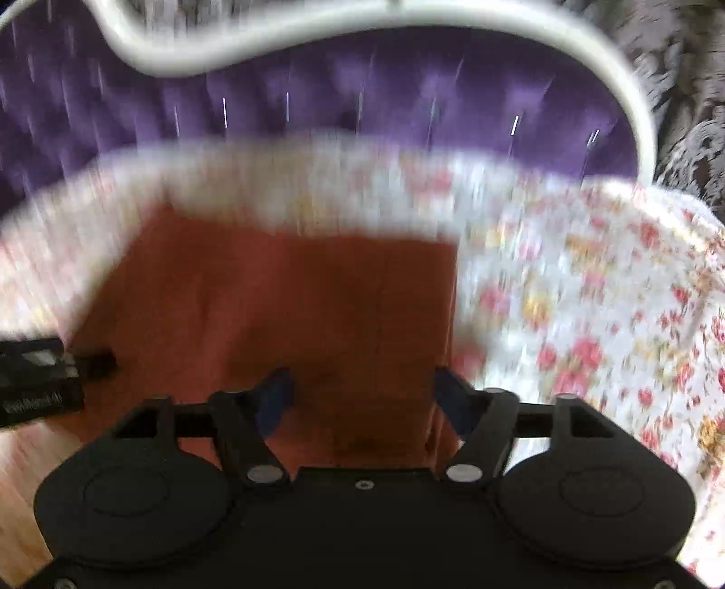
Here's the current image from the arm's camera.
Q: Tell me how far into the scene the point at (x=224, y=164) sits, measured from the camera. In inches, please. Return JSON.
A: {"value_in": 13.7}
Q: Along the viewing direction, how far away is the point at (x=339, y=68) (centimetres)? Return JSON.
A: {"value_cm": 31.4}
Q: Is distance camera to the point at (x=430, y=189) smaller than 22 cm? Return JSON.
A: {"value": false}
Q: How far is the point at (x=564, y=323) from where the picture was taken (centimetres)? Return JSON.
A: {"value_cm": 20.1}
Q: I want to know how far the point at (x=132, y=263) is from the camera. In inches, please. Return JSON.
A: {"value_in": 8.9}
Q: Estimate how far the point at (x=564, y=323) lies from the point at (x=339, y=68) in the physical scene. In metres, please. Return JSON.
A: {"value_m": 0.340}
